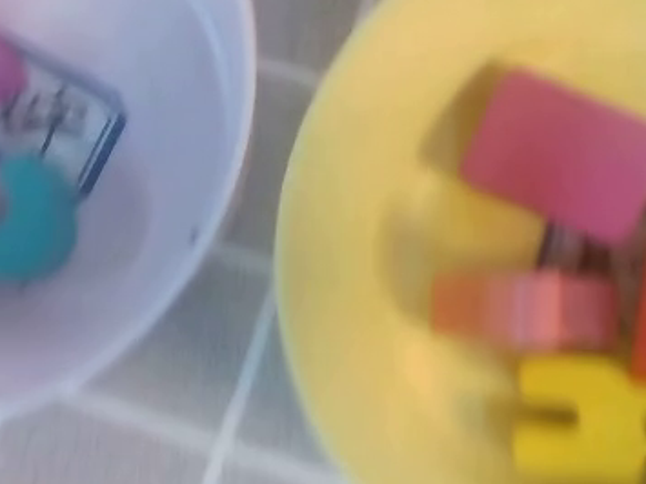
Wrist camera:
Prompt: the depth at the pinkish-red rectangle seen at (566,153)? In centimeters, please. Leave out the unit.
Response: 19.8

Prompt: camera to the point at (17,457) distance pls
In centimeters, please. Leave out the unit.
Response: 23.0

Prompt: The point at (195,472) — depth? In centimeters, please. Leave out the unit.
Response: 22.3

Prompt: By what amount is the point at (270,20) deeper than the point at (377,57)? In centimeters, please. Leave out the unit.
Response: 4.4

